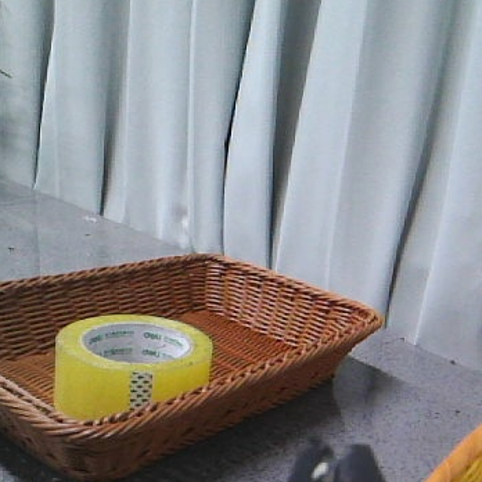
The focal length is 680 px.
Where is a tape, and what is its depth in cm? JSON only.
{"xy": [118, 363], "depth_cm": 45.7}
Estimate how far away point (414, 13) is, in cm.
70.1
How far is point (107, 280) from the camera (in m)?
0.631
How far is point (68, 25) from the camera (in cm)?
101.6
